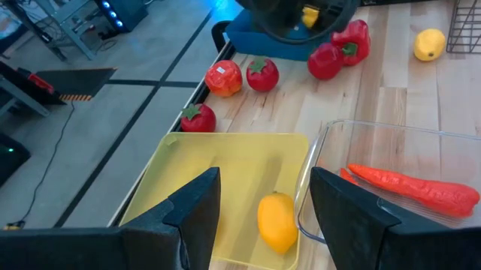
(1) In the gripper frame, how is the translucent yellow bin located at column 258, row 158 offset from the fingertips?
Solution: Right 1.5 centimeters, down 12.5 centimeters, forward 29.2 centimeters.
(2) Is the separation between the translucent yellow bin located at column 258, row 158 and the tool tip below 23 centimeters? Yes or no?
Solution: No.
